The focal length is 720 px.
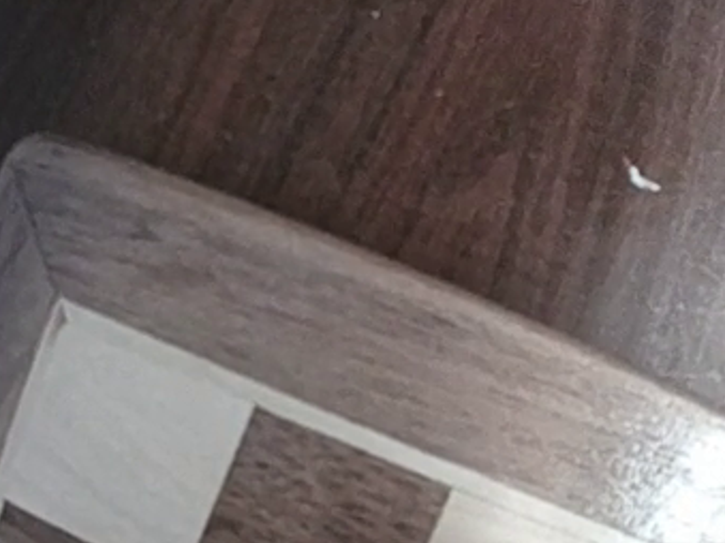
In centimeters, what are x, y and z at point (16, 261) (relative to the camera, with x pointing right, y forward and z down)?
(-5.2, 10.0, -0.2)

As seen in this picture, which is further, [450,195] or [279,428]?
[450,195]

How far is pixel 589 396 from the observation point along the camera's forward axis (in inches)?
3.92

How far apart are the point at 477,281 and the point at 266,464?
1.99 inches

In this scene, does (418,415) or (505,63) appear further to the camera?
(505,63)

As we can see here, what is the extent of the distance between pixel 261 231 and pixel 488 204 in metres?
0.04

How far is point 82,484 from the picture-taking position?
0.10 metres

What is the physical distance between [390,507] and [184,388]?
3.4cm

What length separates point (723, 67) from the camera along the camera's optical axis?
130 millimetres

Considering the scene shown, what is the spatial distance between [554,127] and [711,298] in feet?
0.14

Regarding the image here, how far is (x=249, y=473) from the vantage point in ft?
0.32

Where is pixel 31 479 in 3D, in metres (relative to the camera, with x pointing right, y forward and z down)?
(-0.050, 0.097, 0.031)

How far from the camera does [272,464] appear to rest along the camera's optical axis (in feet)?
0.32

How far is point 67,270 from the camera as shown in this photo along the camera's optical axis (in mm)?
100

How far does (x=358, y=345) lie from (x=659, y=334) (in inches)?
2.40

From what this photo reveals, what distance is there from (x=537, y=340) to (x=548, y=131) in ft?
0.15

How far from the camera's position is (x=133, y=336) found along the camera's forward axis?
100mm

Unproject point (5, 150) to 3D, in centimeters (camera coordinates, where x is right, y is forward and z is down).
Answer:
(-6.9, 12.7, -2.5)

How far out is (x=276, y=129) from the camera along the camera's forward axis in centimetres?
12.8

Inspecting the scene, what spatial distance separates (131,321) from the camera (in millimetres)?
100
